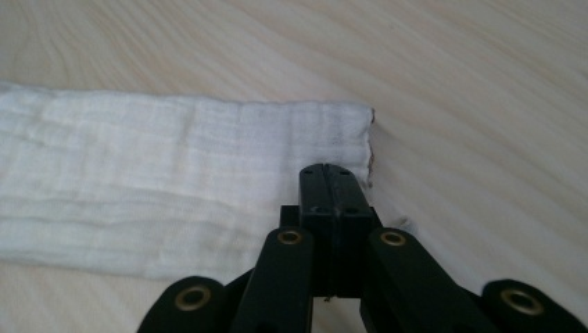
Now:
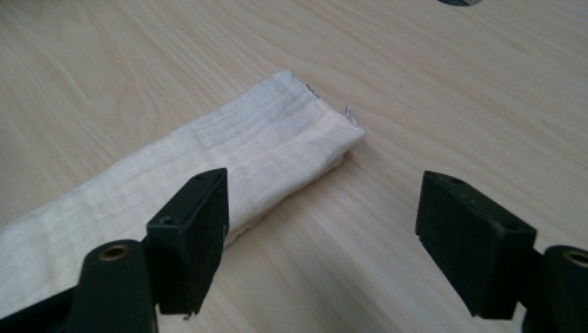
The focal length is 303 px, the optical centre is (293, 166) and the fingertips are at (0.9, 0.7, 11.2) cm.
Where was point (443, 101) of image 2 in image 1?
[446, 48]
